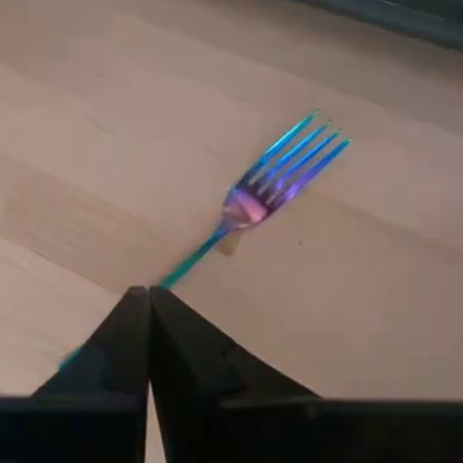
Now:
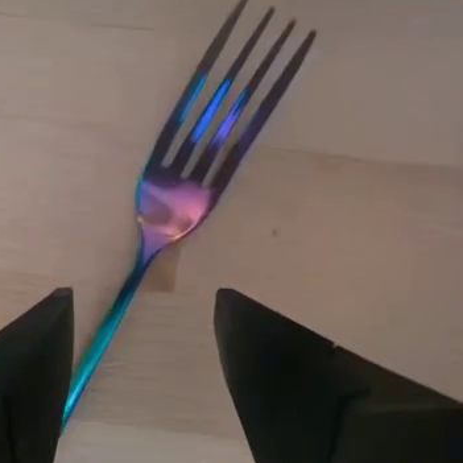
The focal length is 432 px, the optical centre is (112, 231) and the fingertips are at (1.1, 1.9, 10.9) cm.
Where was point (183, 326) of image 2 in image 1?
[230, 276]
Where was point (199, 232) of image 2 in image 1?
[256, 228]
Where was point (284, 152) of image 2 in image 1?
[322, 197]
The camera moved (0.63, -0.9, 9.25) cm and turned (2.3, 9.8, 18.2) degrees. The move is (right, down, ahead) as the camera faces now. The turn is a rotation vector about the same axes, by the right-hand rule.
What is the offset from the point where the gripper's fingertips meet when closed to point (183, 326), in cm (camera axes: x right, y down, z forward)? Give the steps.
Same point in image 1: (230, 276)
Lens distortion: small
Corrected for the turn = (230, 276) rotated by (-2.3, -9.8, -18.2) degrees = (165, 265)
Shift in y = 265 − 326 = -61 px
Pixels from centre = 265 − 231 = 34 px
Depth = (focal length × move down − pixels from centre × move ahead) ÷ shift = (432 × (-0.9) − 34 × 9.25) ÷ (-61) = (-388.8 − 314.5) ÷ (-61) = -703.3 ÷ (-61) = 11.5 cm
Right of the camera = (x − centre x) × depth ÷ focal length = (183 − 112) × 11.5 ÷ 432 = 1.9 cm
Down from the camera = (y − centre y) × depth ÷ focal length = (326 − 231) × 11.5 ÷ 432 = 2.5 cm
From the fingertips = (right, down, depth) − fingertips = (1.9, 2.5, 11.5) − (1.1, 1.9, 10.9) = (0.8, 0.6, 0.6) cm
Between the fingers? yes
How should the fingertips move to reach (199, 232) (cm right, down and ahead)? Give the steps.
Same point in image 1: (256, 228)
Lens distortion: small
Corrected for the turn = (256, 228) rotated by (-2.3, -9.8, -18.2) degrees = (174, 213)
Shift in x = 174 − 199 = -25 px
Pixels from centre = 174 − 112 = 62 px
Depth = (focal length × move right − pixels from centre × move ahead) ÷ shift = (432 × 0.63 − 62 × 9.25) ÷ (-25) = (272.16 − 573.5) ÷ (-25) = -301.34 ÷ (-25) = 12.1 cm
Right of the camera = (x − centre x) × depth ÷ focal length = (199 − 112) × 12.1 ÷ 432 = 2.4 cm
Down from the camera = (y − centre y) × depth ÷ focal length = (232 − 231) × 12.1 ÷ 432 = 0.0 cm
From the fingertips = (right, down, depth) − fingertips = (2.4, 0.0, 12.1) − (1.1, 1.9, 10.9) = (1.3, -1.9, 1.2) cm
Between the fingers? no
